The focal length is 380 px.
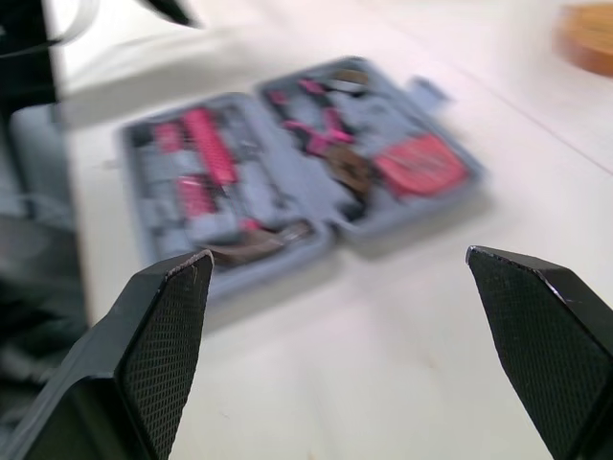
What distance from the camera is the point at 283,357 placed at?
0.721ft

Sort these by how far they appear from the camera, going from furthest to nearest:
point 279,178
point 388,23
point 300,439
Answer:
point 388,23, point 279,178, point 300,439

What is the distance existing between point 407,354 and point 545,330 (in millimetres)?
156

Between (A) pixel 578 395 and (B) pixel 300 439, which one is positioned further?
(B) pixel 300 439

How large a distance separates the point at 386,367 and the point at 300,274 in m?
0.079

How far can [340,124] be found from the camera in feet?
1.062

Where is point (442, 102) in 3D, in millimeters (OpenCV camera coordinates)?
(111, -107, 311)

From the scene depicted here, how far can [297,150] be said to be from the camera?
1.010 feet

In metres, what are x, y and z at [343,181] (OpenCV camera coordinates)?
(0.026, -0.036, 0.280)

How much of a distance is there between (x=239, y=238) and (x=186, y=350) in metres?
0.176

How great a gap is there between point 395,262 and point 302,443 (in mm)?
123

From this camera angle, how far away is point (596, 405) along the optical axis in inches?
2.36

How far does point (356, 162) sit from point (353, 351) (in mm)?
144

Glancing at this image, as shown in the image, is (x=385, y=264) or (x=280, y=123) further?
(x=280, y=123)

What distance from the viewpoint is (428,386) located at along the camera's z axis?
204mm

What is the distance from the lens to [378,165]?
0.287m

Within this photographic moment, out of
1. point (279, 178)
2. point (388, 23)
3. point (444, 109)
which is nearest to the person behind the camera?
point (279, 178)

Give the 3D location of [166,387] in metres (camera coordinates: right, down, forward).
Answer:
(-0.026, 0.029, 0.068)

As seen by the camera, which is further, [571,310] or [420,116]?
[420,116]

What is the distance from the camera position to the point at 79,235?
0.948 feet

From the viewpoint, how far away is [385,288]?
24.1cm

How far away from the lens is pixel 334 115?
331 mm

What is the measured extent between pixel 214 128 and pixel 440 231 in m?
0.211
